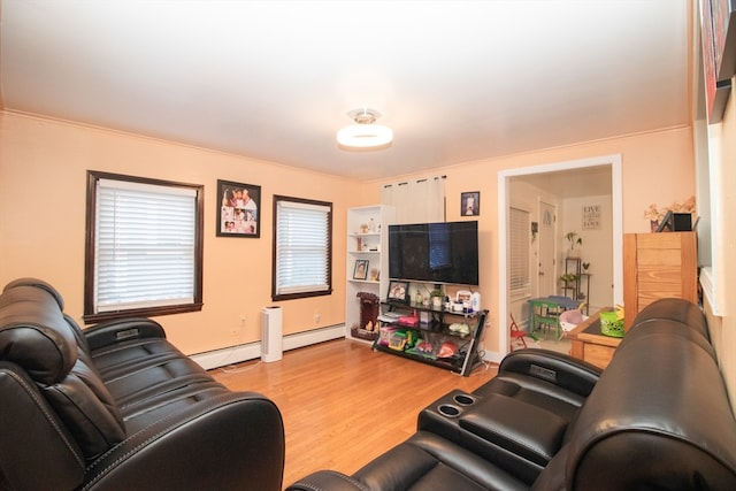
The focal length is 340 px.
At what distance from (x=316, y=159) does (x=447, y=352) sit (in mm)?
2591

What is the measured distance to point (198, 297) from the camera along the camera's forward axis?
348 cm

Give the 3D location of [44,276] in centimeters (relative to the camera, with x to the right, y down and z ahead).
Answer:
(-257, 25, 271)

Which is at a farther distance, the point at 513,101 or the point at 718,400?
the point at 513,101

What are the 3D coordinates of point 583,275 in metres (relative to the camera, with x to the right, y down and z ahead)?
(3.95, 0.55, 6.27)

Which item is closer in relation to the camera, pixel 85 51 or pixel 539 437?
pixel 539 437

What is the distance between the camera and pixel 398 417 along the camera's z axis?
102 inches

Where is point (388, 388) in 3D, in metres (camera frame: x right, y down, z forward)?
(0.19, 1.31, 3.15)

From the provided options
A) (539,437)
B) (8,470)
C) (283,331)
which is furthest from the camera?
(283,331)

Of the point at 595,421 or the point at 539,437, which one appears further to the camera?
the point at 539,437

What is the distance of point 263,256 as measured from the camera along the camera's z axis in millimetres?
4020

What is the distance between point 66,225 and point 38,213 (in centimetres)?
19

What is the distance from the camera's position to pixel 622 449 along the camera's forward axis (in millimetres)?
458

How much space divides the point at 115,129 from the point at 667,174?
4667mm

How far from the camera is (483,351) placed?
3.83m

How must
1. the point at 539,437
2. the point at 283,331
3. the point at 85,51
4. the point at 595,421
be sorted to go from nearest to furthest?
the point at 595,421 → the point at 539,437 → the point at 85,51 → the point at 283,331

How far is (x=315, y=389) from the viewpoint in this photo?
3.11m

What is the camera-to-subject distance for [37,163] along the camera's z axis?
2662mm

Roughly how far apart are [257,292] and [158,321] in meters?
1.02

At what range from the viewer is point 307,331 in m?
4.44

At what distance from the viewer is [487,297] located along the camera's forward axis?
387 centimetres

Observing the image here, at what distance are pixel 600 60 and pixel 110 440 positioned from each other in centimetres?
275

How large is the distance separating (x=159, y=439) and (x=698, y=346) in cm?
156
